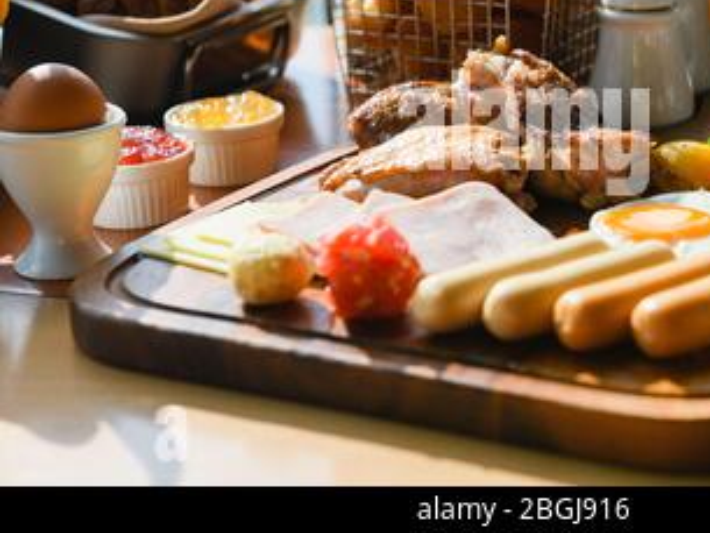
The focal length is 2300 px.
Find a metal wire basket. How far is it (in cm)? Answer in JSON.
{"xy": [459, 22], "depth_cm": 109.2}
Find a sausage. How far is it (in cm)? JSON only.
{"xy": [483, 275], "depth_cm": 83.8}
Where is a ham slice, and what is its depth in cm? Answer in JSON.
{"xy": [427, 224], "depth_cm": 90.1}
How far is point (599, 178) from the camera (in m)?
0.96
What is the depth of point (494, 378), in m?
0.81
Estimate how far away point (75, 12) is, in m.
1.10
